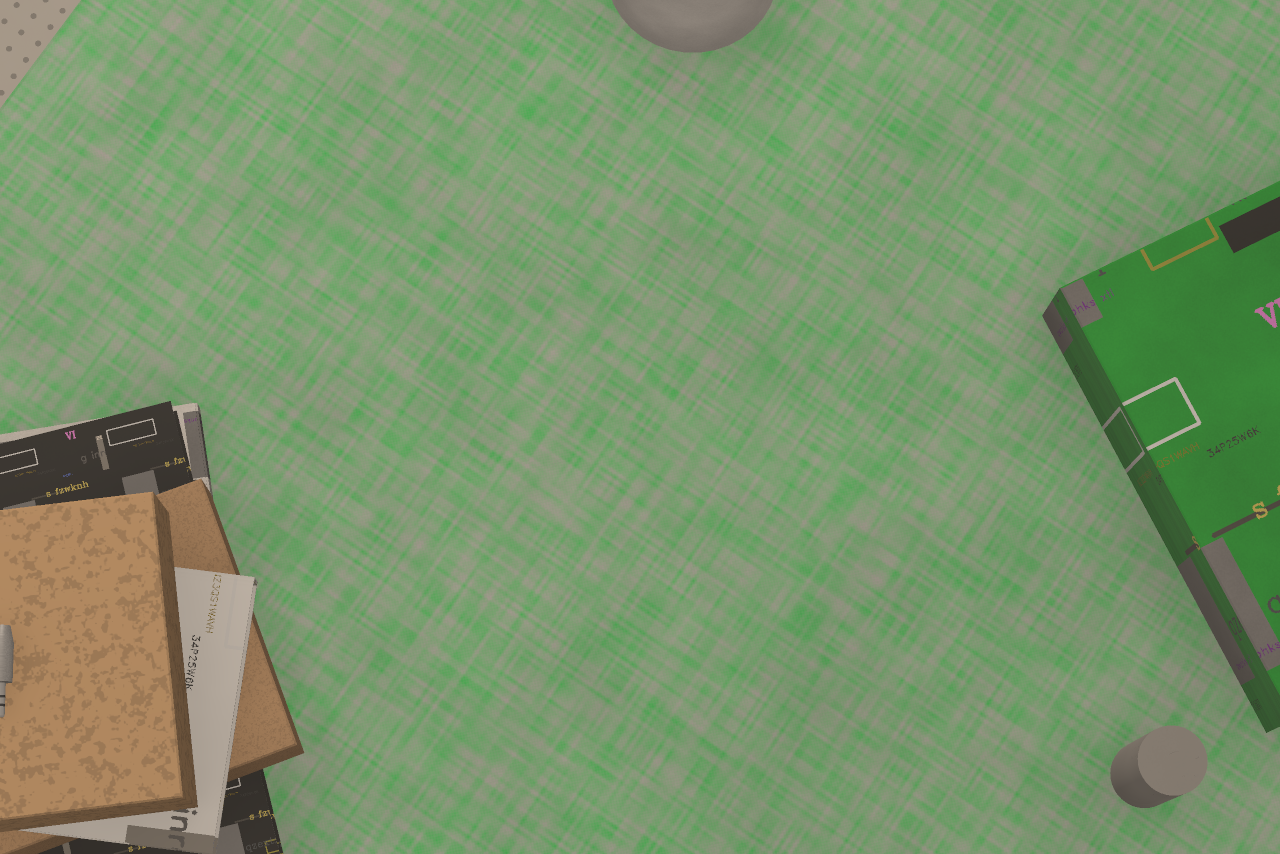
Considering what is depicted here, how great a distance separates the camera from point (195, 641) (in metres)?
1.27

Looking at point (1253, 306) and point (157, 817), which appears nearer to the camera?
point (157, 817)

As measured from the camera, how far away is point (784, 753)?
1351 mm

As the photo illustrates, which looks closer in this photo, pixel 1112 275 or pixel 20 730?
pixel 20 730

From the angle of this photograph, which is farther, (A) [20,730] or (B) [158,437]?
(B) [158,437]

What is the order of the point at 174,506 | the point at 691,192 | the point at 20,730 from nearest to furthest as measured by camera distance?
the point at 20,730 → the point at 174,506 → the point at 691,192

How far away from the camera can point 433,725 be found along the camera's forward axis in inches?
53.13

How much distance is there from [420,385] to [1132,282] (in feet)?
1.06

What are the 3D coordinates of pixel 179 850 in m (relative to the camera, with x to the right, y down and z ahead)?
(-0.192, 0.177, 1.265)

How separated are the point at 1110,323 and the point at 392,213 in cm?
33.2

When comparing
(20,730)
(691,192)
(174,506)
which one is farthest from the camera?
(691,192)

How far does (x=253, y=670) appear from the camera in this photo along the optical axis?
1.28 meters

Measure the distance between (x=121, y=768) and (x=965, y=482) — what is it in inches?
16.07

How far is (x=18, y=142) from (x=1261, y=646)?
0.61 metres

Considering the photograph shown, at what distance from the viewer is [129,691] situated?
1215mm

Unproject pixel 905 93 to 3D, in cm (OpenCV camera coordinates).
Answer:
(12.4, -15.6, 141.4)

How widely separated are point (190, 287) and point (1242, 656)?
502mm

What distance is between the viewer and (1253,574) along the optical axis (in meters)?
1.32

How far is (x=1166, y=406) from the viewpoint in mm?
1331

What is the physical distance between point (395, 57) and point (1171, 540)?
0.42 m

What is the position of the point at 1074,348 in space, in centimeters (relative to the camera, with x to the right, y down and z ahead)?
(19.6, -3.5, 136.5)

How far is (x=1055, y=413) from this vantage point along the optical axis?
54.51 inches

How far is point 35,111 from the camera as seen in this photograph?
1.40 meters
